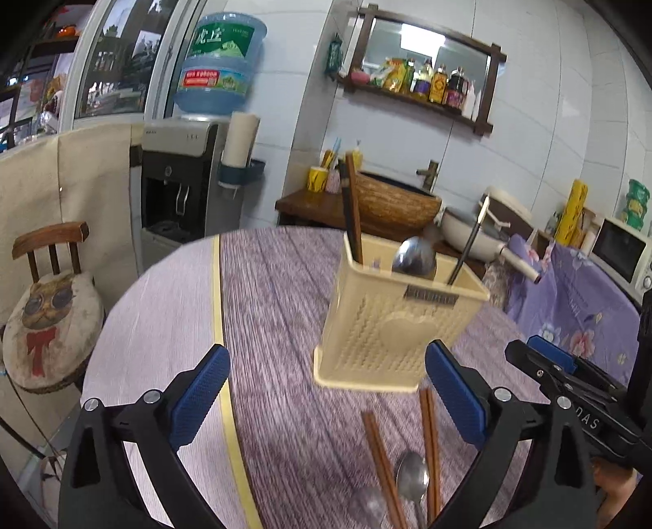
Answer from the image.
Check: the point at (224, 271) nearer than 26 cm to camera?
Nope.

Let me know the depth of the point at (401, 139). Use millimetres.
1036 mm.

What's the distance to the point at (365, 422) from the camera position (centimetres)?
22.3 cm.

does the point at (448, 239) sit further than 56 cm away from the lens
Yep.

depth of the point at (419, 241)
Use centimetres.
19.2 cm.

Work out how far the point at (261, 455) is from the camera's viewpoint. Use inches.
6.8 in.

